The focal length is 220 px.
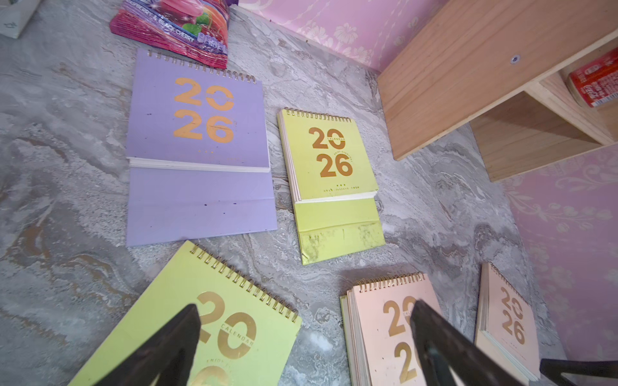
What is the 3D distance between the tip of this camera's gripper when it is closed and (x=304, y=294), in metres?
0.187

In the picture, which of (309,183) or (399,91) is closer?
(309,183)

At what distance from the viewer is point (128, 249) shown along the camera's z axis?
0.673 feet

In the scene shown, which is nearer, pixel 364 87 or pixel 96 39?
pixel 96 39

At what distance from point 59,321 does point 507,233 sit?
32.24 inches

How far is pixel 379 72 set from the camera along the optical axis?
516 mm

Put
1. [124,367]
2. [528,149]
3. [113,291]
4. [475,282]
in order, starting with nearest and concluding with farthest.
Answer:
[124,367] → [113,291] → [475,282] → [528,149]

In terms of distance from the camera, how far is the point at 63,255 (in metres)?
0.183

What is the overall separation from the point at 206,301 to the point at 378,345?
19.9 centimetres

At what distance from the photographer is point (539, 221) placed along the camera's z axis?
0.619 metres

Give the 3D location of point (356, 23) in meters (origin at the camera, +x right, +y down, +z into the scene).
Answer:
(0.102, -0.318, 0.442)

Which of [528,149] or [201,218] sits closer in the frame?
[201,218]

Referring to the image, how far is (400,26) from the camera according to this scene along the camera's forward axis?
0.455 metres

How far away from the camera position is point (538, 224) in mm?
620

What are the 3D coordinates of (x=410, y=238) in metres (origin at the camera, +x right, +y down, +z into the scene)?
(0.186, 0.082, 0.388)

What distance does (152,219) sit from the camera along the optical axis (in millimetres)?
217

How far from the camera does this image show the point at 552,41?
24.8 cm

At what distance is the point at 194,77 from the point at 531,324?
747 millimetres

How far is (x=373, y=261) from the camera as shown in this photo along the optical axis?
0.335 meters

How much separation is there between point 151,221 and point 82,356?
0.350 feet

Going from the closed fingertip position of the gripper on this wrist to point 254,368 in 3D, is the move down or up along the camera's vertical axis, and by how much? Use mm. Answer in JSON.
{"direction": "down", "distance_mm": 111}

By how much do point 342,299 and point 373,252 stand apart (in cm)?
9.4

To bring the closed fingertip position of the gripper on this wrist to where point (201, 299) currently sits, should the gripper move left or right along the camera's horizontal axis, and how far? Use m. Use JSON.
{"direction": "left", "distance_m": 0.101}

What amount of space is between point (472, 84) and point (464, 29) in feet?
0.293

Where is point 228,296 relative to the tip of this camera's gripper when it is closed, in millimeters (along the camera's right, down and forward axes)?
(-79, 51, 123)

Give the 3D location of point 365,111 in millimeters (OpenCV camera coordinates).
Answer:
(120, -151, 445)

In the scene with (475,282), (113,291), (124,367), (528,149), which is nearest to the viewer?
(124,367)
